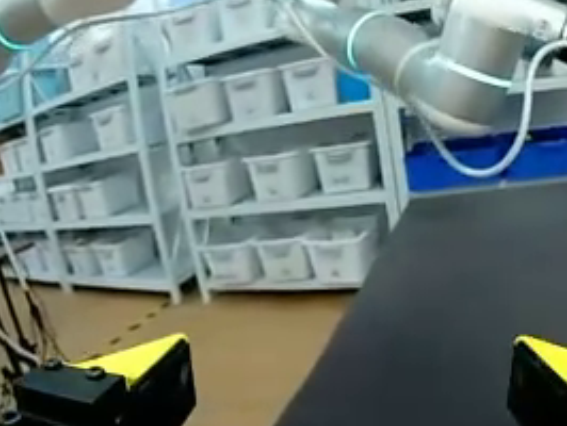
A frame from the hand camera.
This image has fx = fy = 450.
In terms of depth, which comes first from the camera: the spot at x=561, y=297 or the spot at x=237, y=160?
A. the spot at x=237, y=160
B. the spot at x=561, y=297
B
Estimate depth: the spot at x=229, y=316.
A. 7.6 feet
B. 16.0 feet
A
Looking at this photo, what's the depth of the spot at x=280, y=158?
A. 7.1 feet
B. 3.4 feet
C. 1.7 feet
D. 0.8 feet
A
